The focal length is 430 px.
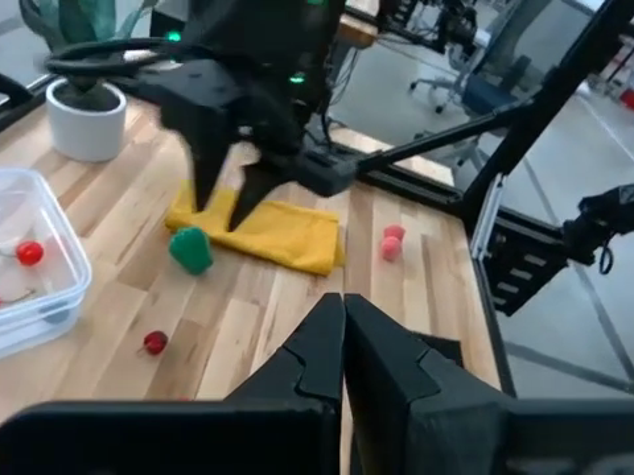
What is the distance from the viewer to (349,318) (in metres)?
0.089

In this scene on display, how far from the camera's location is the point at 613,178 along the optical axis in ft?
12.075

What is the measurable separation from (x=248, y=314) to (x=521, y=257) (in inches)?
23.53

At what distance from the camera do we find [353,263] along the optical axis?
0.619 meters

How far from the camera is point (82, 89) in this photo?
0.537 m

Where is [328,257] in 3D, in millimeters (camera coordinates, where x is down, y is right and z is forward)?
(28, 15, 585)

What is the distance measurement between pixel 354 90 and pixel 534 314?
78.53 inches

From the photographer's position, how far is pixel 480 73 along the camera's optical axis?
117.12 inches

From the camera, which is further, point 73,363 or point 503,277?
point 503,277

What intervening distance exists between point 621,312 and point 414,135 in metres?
1.651

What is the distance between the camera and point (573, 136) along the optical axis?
4167mm

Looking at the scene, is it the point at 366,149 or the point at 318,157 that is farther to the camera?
the point at 366,149

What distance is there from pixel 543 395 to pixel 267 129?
1918 millimetres

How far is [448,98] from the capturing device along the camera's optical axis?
11.717 ft

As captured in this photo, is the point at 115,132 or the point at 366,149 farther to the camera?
the point at 366,149

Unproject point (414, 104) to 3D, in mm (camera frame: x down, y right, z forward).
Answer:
(-1050, 766, 3406)

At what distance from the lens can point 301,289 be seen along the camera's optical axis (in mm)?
549
